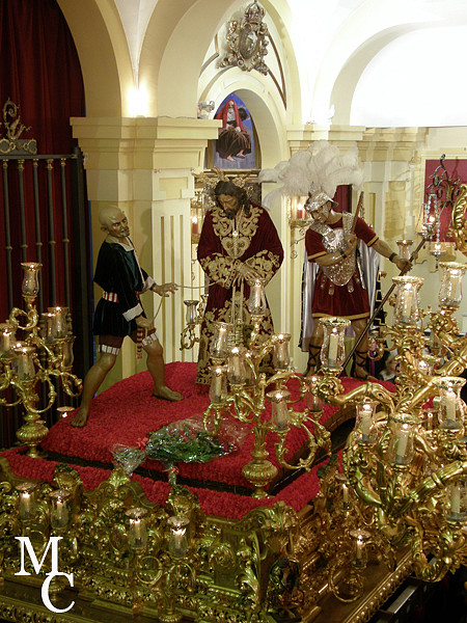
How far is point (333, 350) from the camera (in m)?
3.895
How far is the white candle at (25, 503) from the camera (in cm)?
505.5
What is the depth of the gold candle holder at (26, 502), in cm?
505.9
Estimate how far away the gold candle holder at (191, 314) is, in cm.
695.9
